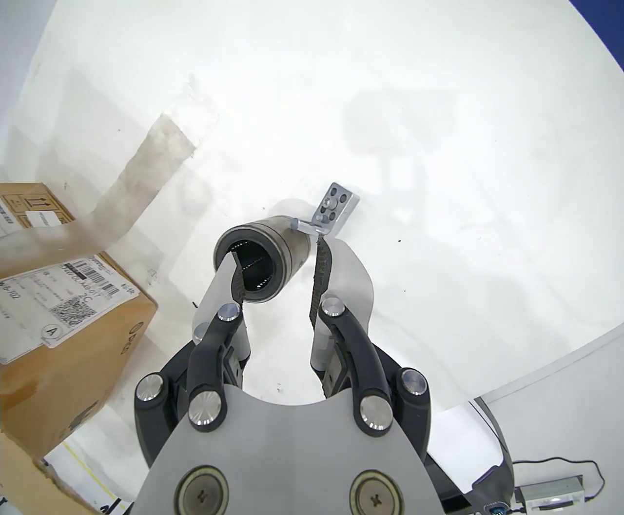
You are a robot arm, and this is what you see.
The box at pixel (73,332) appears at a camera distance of 8 inches.
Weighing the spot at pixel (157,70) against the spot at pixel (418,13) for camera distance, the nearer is the spot at pixel (418,13).
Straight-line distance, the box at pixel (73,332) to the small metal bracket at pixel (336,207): 10 inches.
